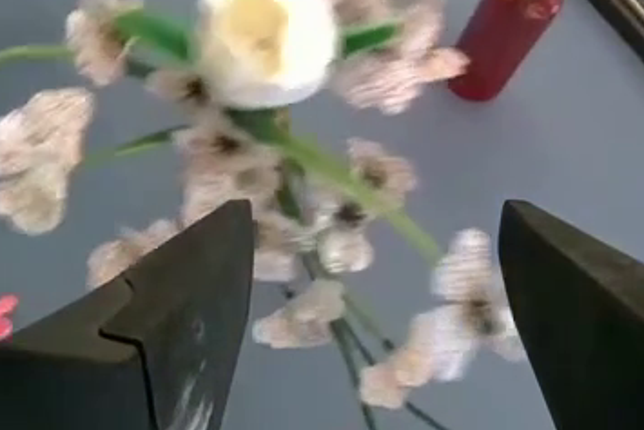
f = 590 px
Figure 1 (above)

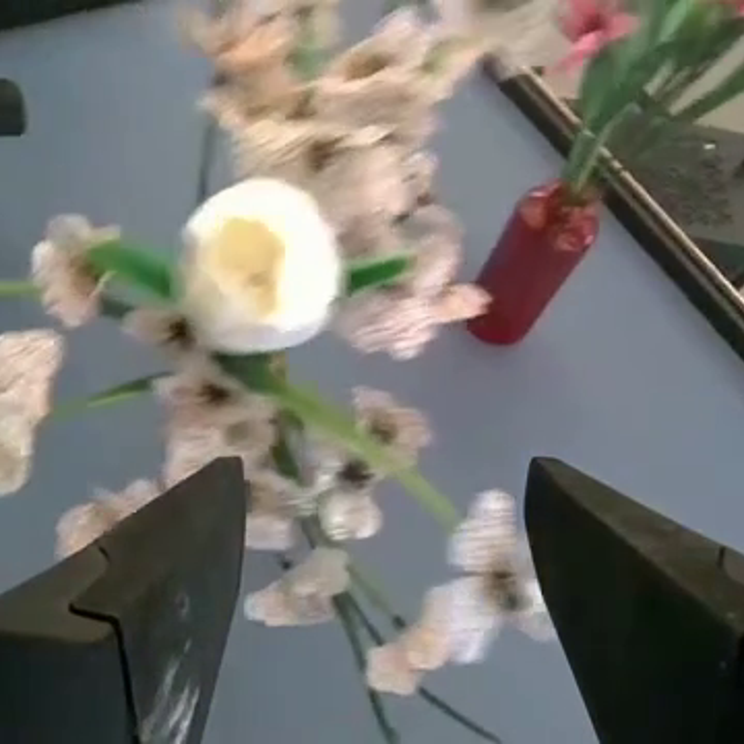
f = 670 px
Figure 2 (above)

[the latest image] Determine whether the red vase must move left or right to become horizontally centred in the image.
left
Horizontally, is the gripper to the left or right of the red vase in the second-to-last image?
left
